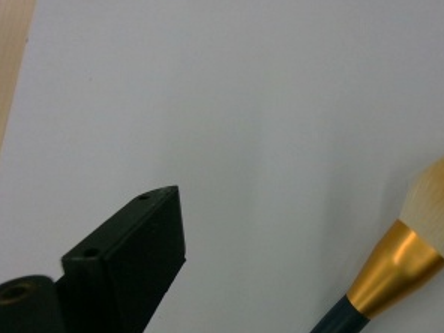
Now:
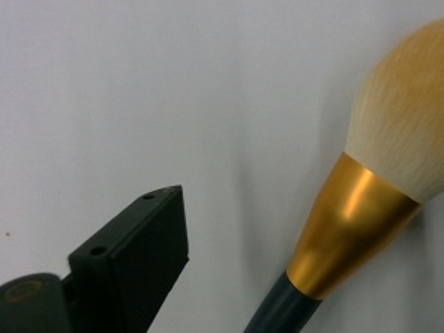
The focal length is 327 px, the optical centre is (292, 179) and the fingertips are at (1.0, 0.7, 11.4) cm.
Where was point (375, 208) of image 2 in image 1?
[417, 259]
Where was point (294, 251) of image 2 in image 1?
[354, 281]
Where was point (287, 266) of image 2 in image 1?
[347, 291]
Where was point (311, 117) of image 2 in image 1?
[377, 192]
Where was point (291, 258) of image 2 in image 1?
[351, 286]
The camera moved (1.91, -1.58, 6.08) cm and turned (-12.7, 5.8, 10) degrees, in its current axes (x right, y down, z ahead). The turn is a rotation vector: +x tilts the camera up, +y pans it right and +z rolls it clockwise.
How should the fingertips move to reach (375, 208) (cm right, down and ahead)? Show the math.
In image 1: (417, 259)
Lens distortion: small
Without the rotation = (417, 259) rotated by (12.7, -5.8, -10) degrees = (383, 165)
Disparity in y = 165 - 208 = -43 px
Pixels from centre = 165 - 179 = -14 px
Depth = (focal length · move down - pixels from centre · move ahead) / disparity = (327 · (-1.58) - (-14) · 6.08) / (-43) = (-516.66 - (-85.12)) / (-43) = -431.54 / (-43) = 10.0 cm
Right of the camera = (x - centre x) · depth / focal length = (375 - 292) · 10.0 / 327 = 2.5 cm
Down from the camera = (y - centre y) · depth / focal length = (208 - 179) · 10.0 / 327 = 0.9 cm
From the fingertips = (right, down, depth) - fingertips = (2.5, 0.9, 10.0) - (1.0, 0.7, 11.4) = (1.5, 0.2, -1.4) cm
Would closing now pinch that exact spot? yes
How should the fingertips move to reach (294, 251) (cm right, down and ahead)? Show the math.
In image 1: (354, 281)
Lens distortion: small
Without the rotation = (354, 281) rotated by (12.7, -5.8, -10) degrees = (328, 196)
Disparity in y = 196 - 251 = -55 px
Pixels from centre = 196 - 179 = 17 px
Depth = (focal length · move down - pixels from centre · move ahead) / disparity = (327 · (-1.58) - 17 · 6.08) / (-55) = (-516.66 - 103.36) / (-55) = -620.02 / (-55) = 11.3 cm
Right of the camera = (x - centre x) · depth / focal length = (294 - 292) · 11.3 / 327 = 0.1 cm
Down from the camera = (y - centre y) · depth / focal length = (251 - 179) · 11.3 / 327 = 2.5 cm
From the fingertips = (right, down, depth) - fingertips = (0.1, 2.5, 11.3) - (1.0, 0.7, 11.4) = (-0.9, 1.8, -0.1) cm
Would closing now pinch that exact spot? maybe
